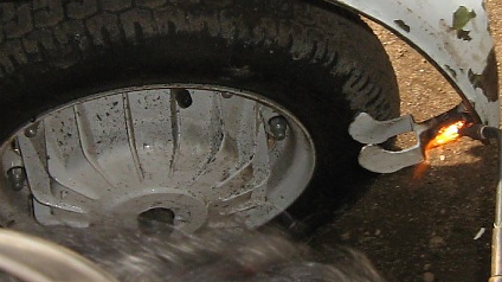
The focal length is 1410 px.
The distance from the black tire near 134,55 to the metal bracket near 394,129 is twenty-seven centimetres.
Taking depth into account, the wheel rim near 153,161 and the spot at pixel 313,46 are twenty-two centimetres apart.
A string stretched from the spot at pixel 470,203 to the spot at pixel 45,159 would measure fifty-two centimetres.
